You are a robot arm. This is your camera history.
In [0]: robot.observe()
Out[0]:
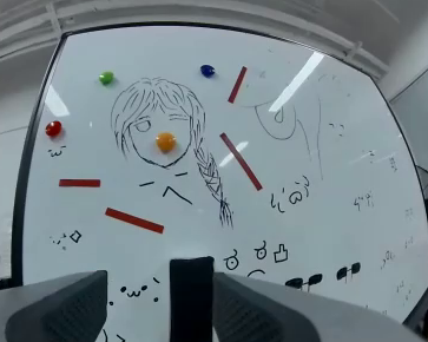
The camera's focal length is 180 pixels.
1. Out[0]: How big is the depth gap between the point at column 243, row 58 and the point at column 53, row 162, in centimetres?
21.7 cm
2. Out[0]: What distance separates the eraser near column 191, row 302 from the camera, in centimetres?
16.9 cm
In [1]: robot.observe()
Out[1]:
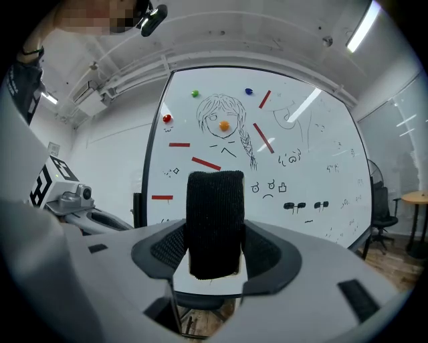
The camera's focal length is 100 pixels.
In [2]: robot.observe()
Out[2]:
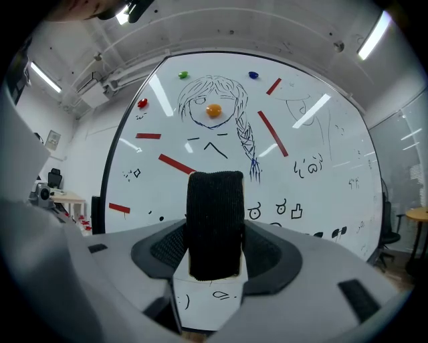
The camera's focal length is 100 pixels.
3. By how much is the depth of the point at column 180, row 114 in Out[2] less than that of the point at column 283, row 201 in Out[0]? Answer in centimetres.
10.4 cm
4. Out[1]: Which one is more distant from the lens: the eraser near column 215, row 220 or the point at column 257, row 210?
the point at column 257, row 210
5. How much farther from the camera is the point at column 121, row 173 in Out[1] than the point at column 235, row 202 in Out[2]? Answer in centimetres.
112.4 cm
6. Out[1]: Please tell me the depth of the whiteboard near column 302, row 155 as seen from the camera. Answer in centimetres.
25.9 cm
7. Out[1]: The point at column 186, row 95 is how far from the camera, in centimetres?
31.7 cm
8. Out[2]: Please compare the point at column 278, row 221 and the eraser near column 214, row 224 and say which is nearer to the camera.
the eraser near column 214, row 224
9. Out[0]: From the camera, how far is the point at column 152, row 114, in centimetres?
27.6 cm
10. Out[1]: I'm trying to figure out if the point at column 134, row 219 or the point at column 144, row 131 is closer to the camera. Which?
the point at column 134, row 219
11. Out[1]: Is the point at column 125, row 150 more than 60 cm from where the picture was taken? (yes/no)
yes
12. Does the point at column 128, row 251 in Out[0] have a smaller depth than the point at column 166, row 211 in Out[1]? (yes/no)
yes
